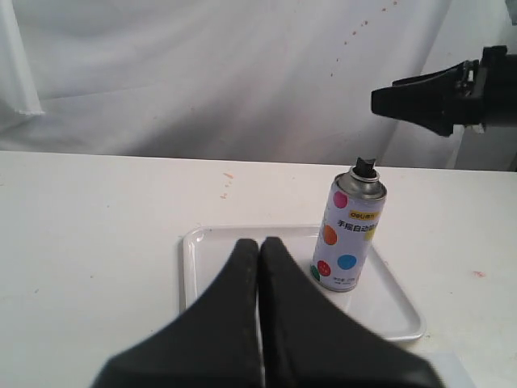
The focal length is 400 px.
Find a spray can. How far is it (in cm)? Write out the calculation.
Pixel: (356, 201)
Opposite edges: (323, 216), (374, 230)
Size in pixels = sqrt((374 - 323)^2 + (230 - 216)^2) = 53 px
True size: about 5.9 cm
Distance from the camera = focal length * true size / size in pixels = 400 * 5.9 / 53 = 44.5 cm
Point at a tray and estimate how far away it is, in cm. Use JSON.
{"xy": [377, 303], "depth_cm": 47.7}
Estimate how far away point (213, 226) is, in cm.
55.3
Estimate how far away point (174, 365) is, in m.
0.05
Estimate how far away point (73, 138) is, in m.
0.81
